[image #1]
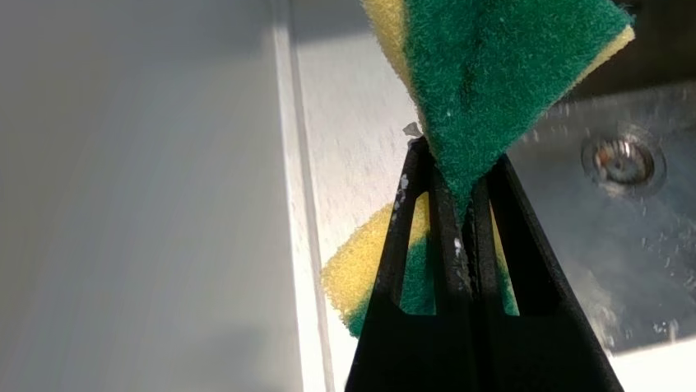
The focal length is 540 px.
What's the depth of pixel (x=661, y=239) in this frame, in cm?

That's 64.7 cm.

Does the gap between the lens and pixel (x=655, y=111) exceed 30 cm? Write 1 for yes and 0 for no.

1

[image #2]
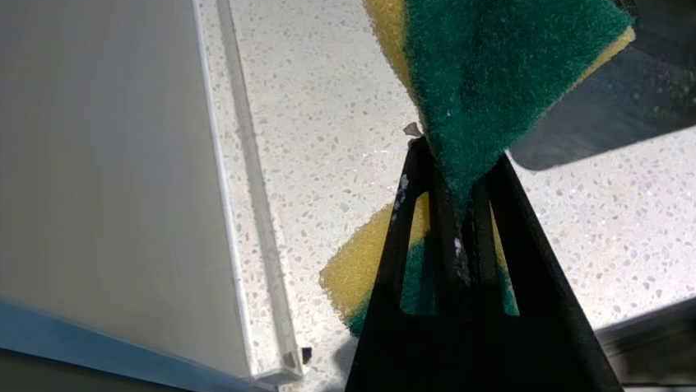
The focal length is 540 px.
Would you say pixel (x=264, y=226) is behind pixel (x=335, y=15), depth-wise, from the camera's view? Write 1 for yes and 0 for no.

0

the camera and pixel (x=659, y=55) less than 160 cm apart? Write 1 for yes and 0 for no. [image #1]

1

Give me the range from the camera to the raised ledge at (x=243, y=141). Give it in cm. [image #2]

Around 35.4 cm.

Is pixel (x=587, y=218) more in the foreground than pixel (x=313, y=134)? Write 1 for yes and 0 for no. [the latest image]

1

